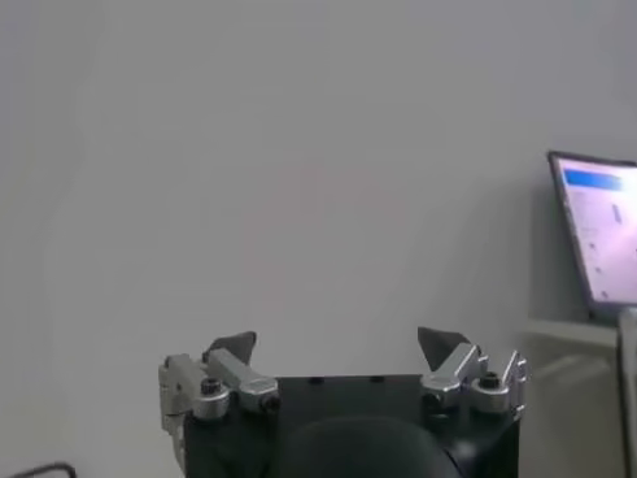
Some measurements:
<question>Is the camera closer to pixel column 593, row 70 than to pixel column 562, row 452? Reply YES or NO.</question>
<answer>NO</answer>
<question>How much distance lies between pixel column 593, row 70 and pixel column 559, row 413, point to point? I need it in inches. Answer in a sentence.</question>
<answer>I'd say 22.4 inches.</answer>
<question>what's the real distance pixel column 275, row 121 to pixel column 562, row 452
I need it in inches. Answer in a sentence.</question>
<answer>I get 24.9 inches.</answer>
<question>How far into the scene is pixel column 112, row 395, counting from the camera? I need it in inches. Tell me briefly.</question>
<answer>Roughly 20.8 inches.</answer>
